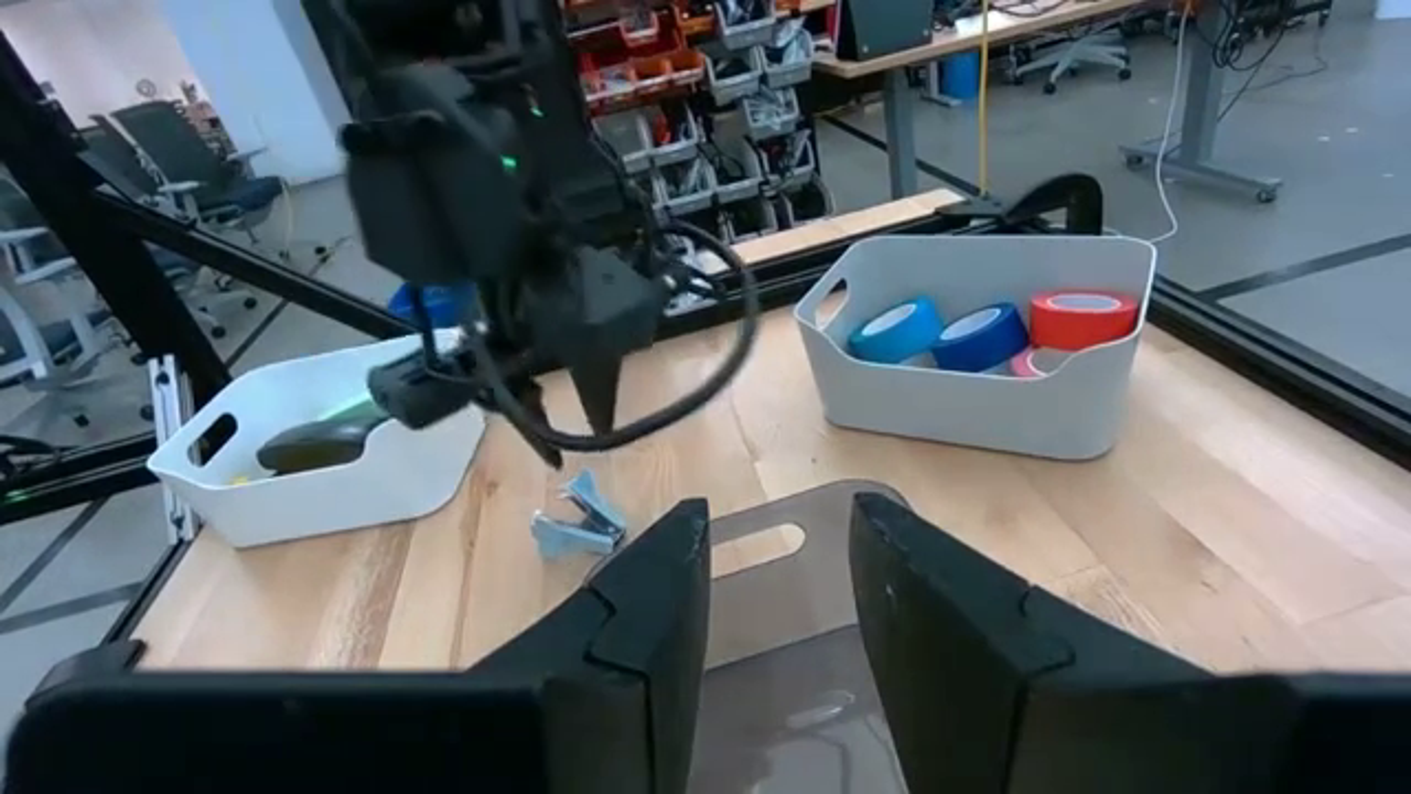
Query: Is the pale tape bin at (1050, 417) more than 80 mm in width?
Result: yep
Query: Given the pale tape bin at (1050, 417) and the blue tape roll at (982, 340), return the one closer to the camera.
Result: the pale tape bin
